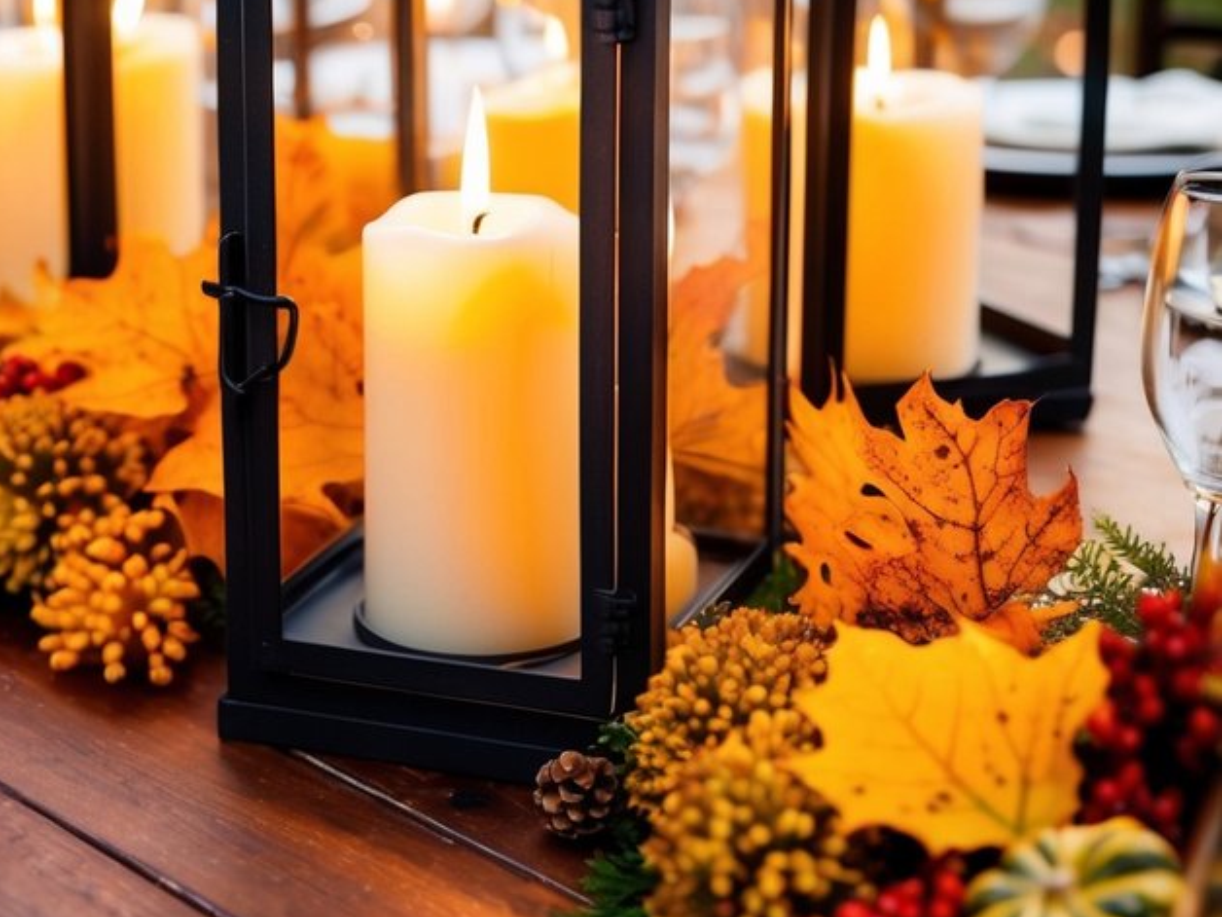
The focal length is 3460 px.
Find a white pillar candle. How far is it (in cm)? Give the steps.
Location: (473, 419)
Endpoints: (473, 102), (473, 655)
Span in the image = 655 - 102 = 553 px
Physical span ≈ 19.3 cm
Distance = focal length * physical span / span in the image = 3460 * 19.3 / 553 = 120.8 cm
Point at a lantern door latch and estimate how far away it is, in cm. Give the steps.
Location: (230, 318)
Endpoints: (226, 234), (263, 386)
Span in the image = sqrt((263 - 226)^2 + (386 - 234)^2) = 156 px
Physical span ≈ 5.4 cm
Distance = focal length * physical span / span in the image = 3460 * 5.4 / 156 = 119.8 cm
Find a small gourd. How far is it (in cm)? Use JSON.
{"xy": [1071, 914], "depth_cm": 99.0}
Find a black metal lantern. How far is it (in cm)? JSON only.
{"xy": [596, 108], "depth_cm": 114.0}
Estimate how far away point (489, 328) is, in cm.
119.6
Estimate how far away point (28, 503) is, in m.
1.324
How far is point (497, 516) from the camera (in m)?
1.206
